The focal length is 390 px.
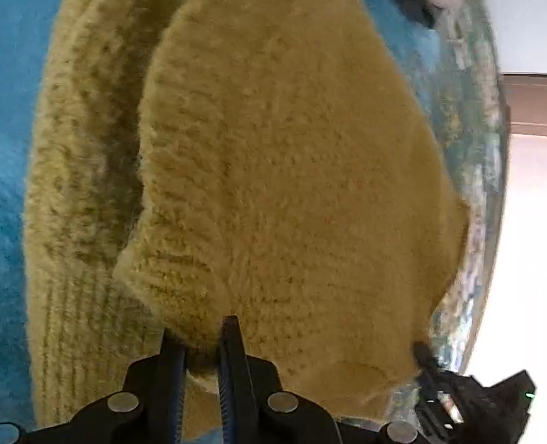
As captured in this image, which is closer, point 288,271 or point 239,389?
point 239,389

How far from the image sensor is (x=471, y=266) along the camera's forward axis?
31.12 inches

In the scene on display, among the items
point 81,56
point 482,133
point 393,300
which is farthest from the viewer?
point 482,133

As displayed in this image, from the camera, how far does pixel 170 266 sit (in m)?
0.107

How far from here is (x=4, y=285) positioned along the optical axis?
10.6 cm

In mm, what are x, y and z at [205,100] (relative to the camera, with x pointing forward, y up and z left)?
(114, 38, 20)

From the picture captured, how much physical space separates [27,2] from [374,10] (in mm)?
313

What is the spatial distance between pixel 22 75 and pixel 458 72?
0.699 m

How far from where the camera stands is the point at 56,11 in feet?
0.359

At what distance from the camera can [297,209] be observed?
168 millimetres

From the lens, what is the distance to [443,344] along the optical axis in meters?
0.666

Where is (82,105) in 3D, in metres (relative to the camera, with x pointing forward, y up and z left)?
(0.101, 0.035, 0.055)

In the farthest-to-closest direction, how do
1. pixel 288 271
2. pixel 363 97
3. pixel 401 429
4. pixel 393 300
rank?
pixel 393 300 > pixel 363 97 > pixel 288 271 > pixel 401 429

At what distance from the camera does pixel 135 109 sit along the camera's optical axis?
109 mm

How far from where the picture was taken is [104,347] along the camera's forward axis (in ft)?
0.374

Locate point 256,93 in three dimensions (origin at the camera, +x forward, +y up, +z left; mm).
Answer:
(135, 46, 5)

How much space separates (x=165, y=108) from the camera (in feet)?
0.341

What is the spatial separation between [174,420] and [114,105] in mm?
89

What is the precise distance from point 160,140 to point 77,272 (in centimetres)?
4.8

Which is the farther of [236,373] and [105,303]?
[105,303]

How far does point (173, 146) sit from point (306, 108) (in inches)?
3.08

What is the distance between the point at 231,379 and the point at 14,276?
0.084m

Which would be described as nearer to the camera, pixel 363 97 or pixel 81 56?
pixel 81 56
